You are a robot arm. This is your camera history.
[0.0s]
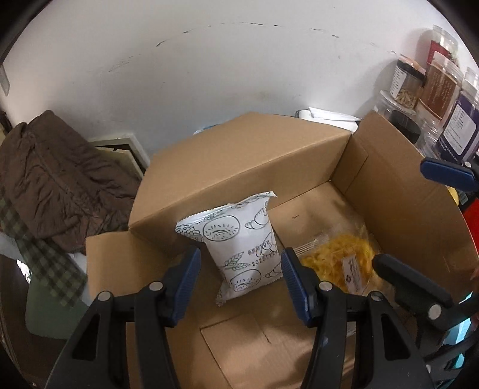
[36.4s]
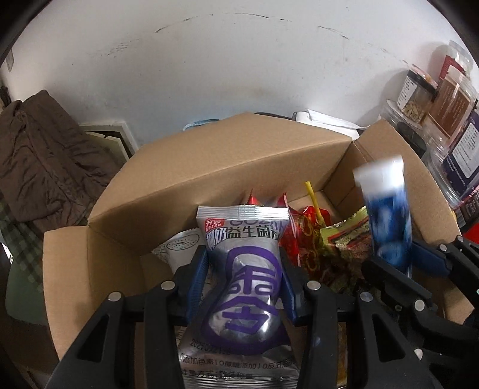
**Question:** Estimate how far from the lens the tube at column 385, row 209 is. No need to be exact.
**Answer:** 3 in

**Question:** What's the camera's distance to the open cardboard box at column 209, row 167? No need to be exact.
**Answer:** 5 in

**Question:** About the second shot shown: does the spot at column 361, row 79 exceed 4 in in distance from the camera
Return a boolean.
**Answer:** True

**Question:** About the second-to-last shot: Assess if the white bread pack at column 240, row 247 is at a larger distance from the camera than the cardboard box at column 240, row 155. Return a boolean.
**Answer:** False

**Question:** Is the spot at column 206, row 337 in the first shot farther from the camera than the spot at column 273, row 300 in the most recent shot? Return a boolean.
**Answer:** True

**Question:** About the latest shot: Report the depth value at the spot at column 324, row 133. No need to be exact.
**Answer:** 6 in

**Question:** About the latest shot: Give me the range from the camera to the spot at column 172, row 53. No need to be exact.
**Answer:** 11 in

